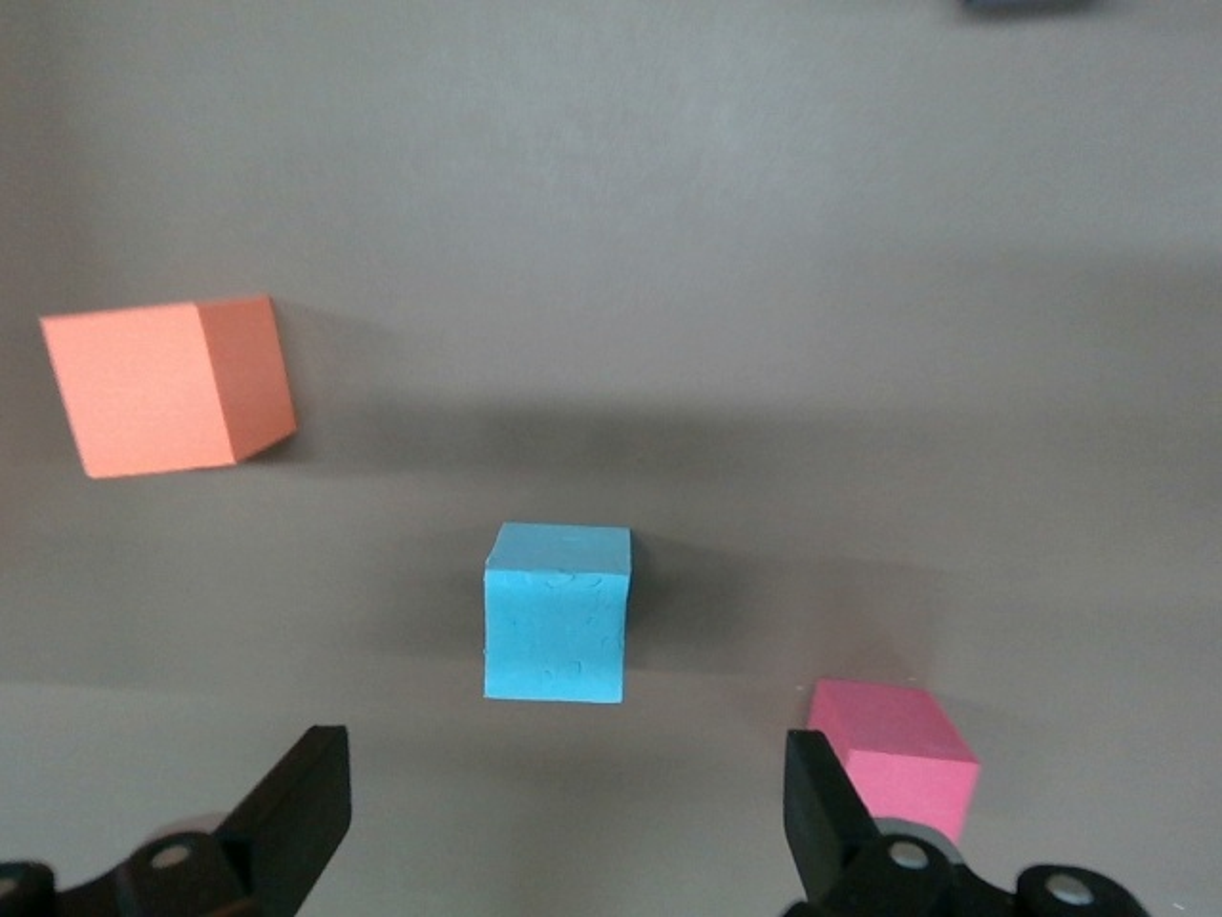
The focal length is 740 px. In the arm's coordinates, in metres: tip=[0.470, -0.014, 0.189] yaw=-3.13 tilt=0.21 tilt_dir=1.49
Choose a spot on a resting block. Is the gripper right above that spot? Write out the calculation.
Resting block: pixel (554, 577)
Going straight down, the gripper lands at: (602, 479)
Gap right in the picture ≈ -0.017 m
Gap up in the picture ≈ -0.023 m
Picture right, in the arm's axes = (cos(yaw), sin(yaw)) = (cos(-3.13), sin(-3.13)) = (-1.000, -0.012)
Picture up, in the arm's axes = (-sin(yaw), cos(yaw)) = (0.012, -1.000)
Move = gap right * picture right + gap up * picture up = -0.017 * (-1.000, -0.012) + (-0.023) * (0.012, -1.000) = (0.017, 0.023) m
New position = tip + move = (0.470, -0.014) + (0.017, 0.023) = (0.487, 0.009) m
Length of the move = sqrt(0.017^2 + 0.023^2) = 0.029 m
Lined up (within 0.02 m)? 0.029 >= 0.02, so no
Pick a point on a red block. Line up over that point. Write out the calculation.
Red block: pixel (909, 765)
Going straight down, the gripper lands at: (602, 479)
Gap right in the picture ≈ 0.136 m
Gap up in the picture ≈ -0.114 m
Picture right, in the arm's axes = (cos(yaw), sin(yaw)) = (cos(-3.13), sin(-3.13)) = (-1.000, -0.012)
Picture up, in the arm's axes = (-sin(yaw), cos(yaw)) = (0.012, -1.000)
Move = gap right * picture right + gap up * picture up = 0.136 * (-1.000, -0.012) + (-0.114) * (0.012, -1.000) = (-0.137, 0.112) m
New position = tip + move = (0.470, -0.014) + (-0.137, 0.112) = (0.333, 0.098) m
Length of the move = sqrt((-0.137)^2 + 0.112^2) = 0.177 m
Lined up before moving (within 0.02 m)? 0.177 >= 0.02, so no
